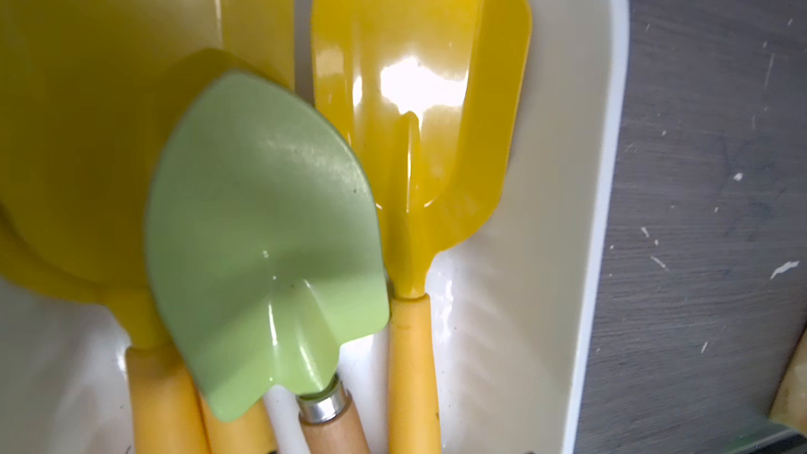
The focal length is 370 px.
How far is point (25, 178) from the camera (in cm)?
8.3
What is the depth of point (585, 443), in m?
0.249
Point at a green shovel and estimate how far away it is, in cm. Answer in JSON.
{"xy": [263, 240], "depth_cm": 10.8}
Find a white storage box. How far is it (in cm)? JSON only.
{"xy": [591, 240], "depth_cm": 10.9}
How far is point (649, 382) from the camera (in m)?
0.259
